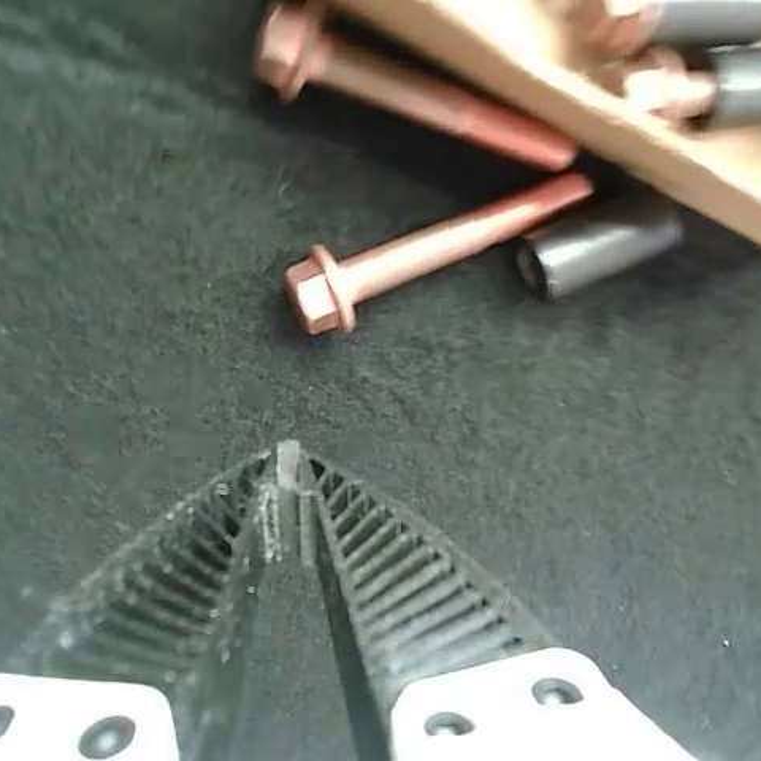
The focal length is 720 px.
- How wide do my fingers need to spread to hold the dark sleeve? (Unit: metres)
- 0.02 m
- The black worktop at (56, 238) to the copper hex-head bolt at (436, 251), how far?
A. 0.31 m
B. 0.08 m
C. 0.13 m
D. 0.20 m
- B
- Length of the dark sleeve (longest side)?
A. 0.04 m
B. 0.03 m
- A
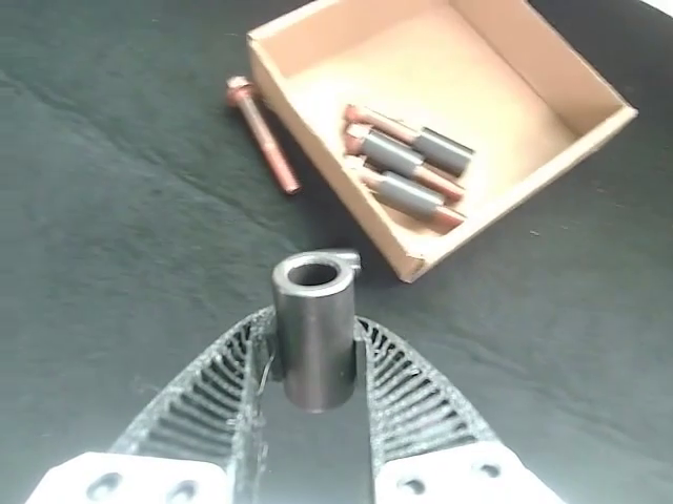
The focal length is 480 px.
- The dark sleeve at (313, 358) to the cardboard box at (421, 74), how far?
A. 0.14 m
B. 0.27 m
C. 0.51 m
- B
